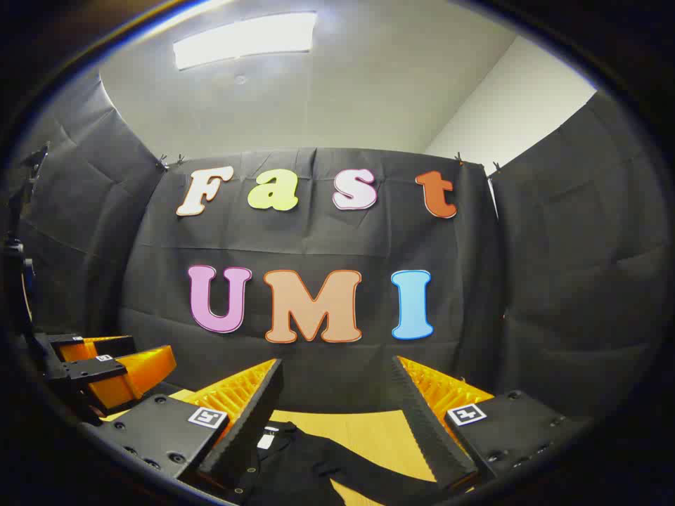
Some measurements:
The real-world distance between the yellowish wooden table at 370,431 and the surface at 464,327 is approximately 56.1 centimetres.
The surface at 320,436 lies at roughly 50.3 centimetres from the camera.
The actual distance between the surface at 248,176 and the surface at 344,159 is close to 47.8 centimetres.
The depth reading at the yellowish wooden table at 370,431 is 53.0 centimetres.
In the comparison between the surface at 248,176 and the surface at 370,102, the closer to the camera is the surface at 248,176.
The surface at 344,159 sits 107.4 centimetres from the camera.
